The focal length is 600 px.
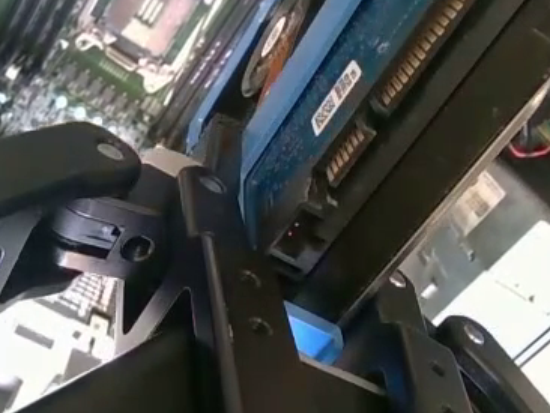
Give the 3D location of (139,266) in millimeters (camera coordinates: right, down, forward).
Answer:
(-25, 11, 110)

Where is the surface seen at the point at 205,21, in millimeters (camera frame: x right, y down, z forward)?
(-50, -131, 418)

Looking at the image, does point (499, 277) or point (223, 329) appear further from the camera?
point (499, 277)

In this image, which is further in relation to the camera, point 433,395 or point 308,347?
point 308,347

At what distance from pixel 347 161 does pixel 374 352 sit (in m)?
0.035

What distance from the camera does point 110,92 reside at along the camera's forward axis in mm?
438

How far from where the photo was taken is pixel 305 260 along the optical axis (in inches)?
4.66

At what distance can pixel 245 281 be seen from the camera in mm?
93

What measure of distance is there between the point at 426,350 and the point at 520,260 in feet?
0.918

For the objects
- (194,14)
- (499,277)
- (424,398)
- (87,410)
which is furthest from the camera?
(194,14)

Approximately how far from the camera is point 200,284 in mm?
90

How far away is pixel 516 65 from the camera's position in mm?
96

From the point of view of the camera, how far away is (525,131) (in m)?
0.387

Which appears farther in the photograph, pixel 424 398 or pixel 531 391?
pixel 531 391

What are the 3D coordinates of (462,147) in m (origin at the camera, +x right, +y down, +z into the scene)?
(0.032, -0.010, 0.103)

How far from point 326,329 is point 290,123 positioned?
45 mm

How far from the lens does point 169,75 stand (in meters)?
0.436

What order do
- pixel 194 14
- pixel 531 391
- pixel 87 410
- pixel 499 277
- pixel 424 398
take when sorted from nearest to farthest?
pixel 87 410
pixel 424 398
pixel 531 391
pixel 499 277
pixel 194 14

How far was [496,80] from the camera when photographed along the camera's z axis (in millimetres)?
98

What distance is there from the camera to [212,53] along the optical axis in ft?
1.407

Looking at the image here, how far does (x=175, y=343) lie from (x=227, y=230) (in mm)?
26

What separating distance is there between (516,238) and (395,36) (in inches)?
10.97
